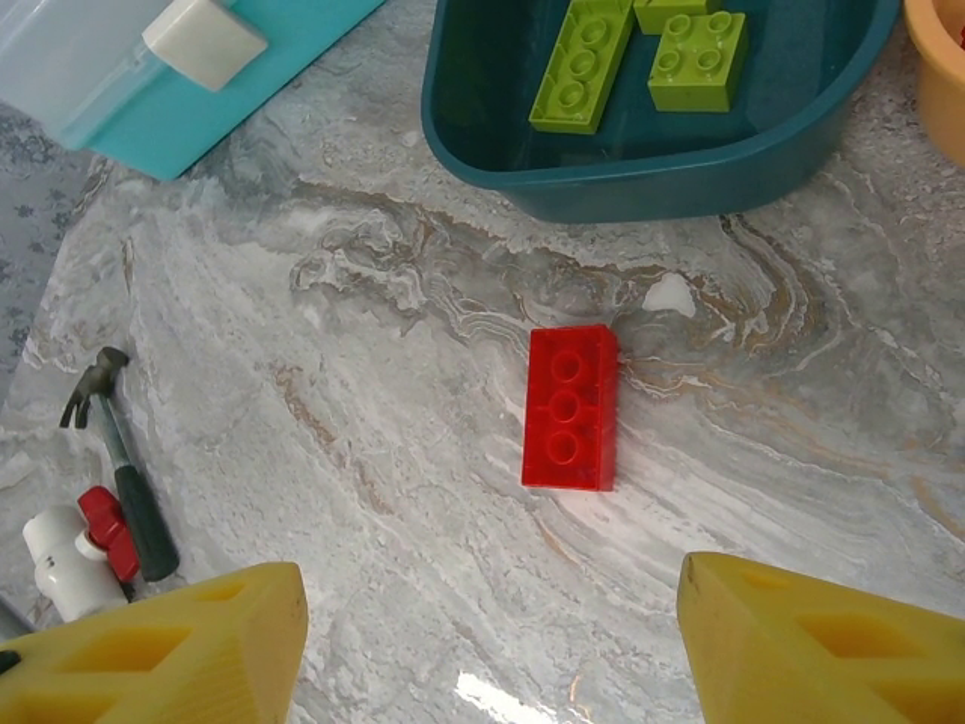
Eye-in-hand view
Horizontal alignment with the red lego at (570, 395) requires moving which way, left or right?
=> right
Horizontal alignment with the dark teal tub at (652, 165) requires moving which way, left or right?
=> right
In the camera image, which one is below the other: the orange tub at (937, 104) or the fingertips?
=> the fingertips
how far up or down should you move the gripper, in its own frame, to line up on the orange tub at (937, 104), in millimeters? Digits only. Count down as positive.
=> -67
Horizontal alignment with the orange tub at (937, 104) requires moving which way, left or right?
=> right
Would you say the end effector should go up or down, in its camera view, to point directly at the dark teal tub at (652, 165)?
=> up
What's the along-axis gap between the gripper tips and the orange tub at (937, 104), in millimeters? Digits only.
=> 124
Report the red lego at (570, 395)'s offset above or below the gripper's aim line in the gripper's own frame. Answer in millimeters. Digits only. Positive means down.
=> 39
